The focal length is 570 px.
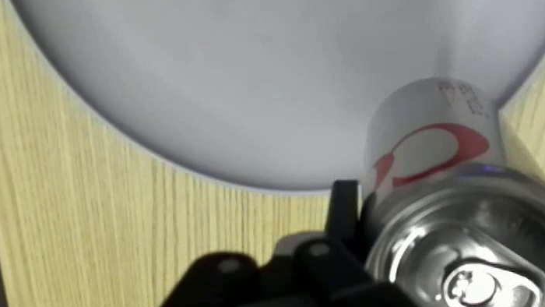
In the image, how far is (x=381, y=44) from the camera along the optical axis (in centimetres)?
26.2

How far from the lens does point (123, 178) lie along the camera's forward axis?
327 millimetres

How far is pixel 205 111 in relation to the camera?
0.964 ft

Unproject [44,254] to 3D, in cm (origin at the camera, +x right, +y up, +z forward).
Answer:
(-13.3, -6.0, 35.9)

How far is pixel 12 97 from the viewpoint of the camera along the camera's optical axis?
320 millimetres

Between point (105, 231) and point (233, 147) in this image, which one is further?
point (105, 231)

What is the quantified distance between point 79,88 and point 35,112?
43mm

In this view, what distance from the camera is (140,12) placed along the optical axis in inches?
11.08

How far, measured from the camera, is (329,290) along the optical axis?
4.09 inches

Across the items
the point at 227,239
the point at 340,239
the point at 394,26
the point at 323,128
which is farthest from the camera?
the point at 227,239

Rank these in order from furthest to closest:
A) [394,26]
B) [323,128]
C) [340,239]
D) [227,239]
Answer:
[227,239] > [323,128] > [394,26] > [340,239]

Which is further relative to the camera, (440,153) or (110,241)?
(110,241)

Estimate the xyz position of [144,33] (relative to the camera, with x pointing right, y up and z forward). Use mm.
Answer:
(-61, 58, 285)

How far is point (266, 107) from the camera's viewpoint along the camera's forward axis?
287mm

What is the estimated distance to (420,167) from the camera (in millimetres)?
143

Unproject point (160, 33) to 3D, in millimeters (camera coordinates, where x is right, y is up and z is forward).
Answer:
(-53, 58, 283)

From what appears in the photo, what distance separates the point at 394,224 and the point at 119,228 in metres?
0.239

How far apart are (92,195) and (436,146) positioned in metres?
0.235

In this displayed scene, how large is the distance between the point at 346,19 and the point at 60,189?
18.9 centimetres

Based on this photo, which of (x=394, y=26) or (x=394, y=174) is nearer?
(x=394, y=174)

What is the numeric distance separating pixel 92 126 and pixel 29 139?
0.038m

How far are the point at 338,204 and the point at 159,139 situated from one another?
16.7 cm

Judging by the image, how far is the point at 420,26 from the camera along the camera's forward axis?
255mm
